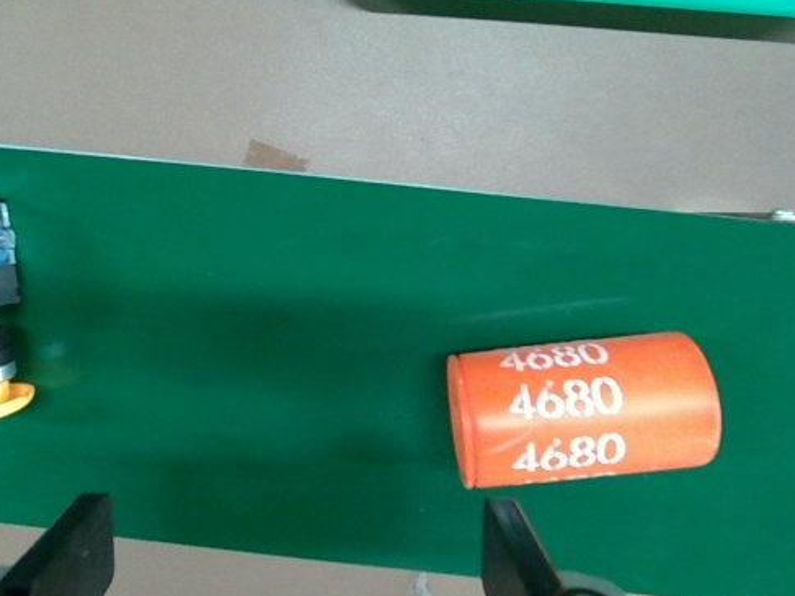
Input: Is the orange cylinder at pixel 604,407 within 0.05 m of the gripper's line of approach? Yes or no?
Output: No.
